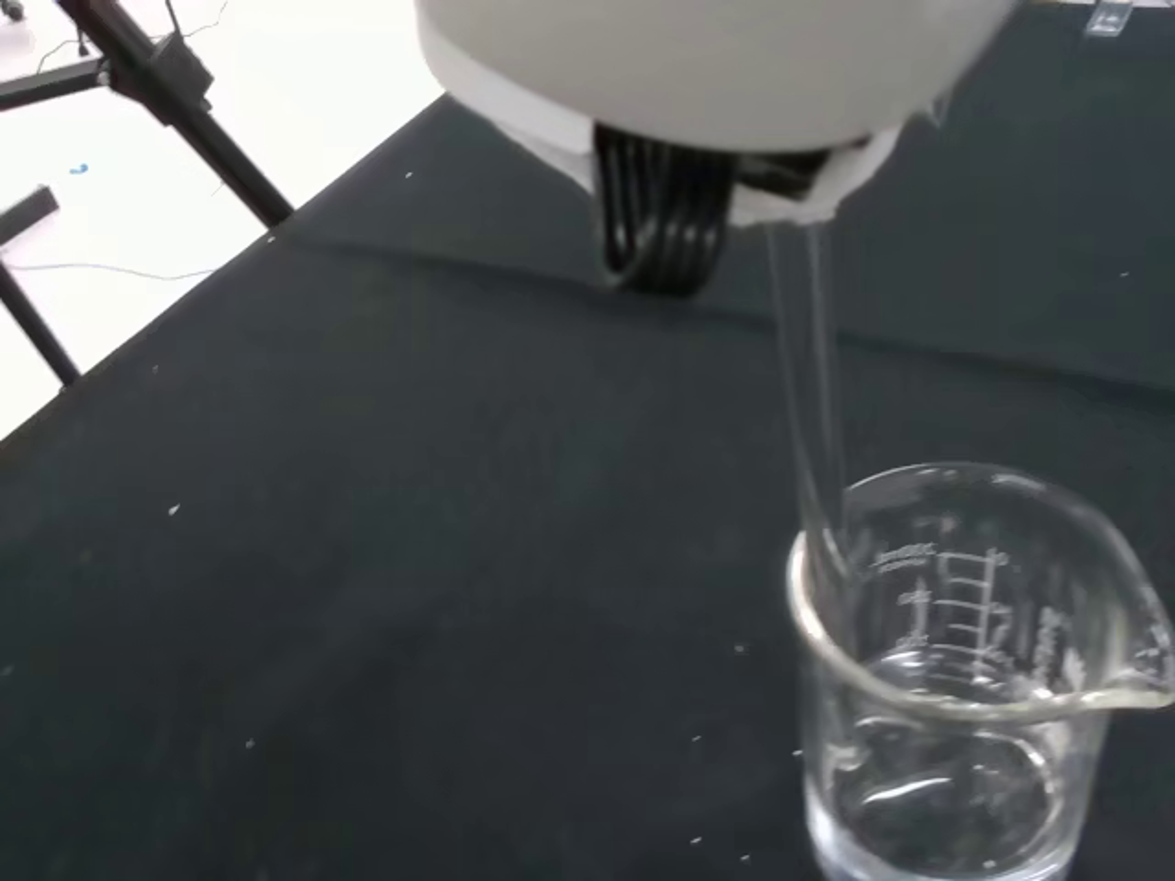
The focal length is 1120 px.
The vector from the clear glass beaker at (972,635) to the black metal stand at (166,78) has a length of 47.1cm.
